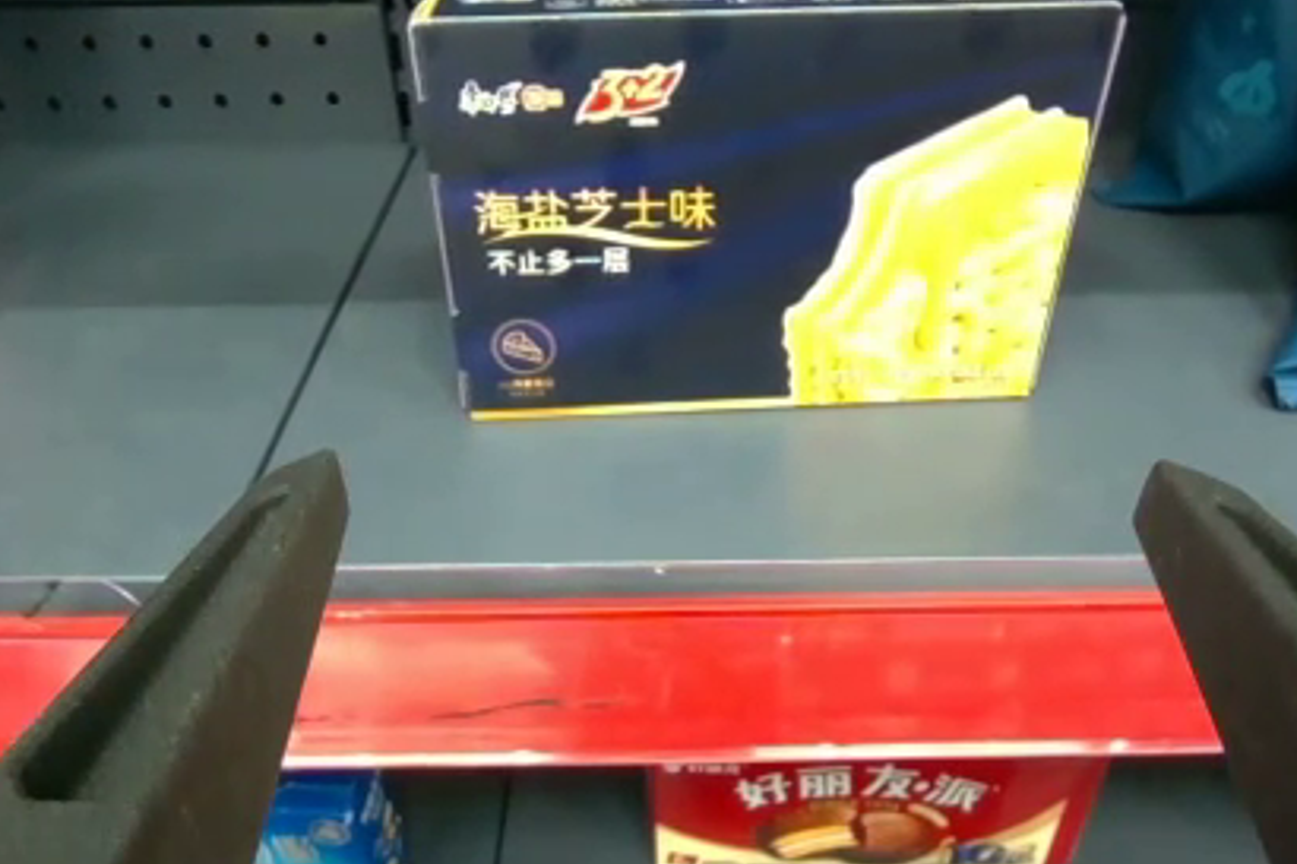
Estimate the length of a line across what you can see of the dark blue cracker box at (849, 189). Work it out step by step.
Physical size ≈ 15.6 cm
Opposite edges: (437, 204), (1082, 181)
Size in the image = √((1082 − 437)² + (204 − 181)²) = 645 px
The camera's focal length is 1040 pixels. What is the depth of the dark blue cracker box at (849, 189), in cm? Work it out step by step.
Depth = focal length × physical size / size in the image = 1040 × 15.6 / 645 = 25.2 cm
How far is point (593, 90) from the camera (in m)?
0.233
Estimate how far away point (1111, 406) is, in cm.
28.5
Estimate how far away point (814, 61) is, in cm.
23.0
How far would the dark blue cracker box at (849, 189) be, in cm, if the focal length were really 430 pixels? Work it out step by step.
Depth = focal length × physical size / size in the image = 430 × 15.6 / 645 = 10.4 cm
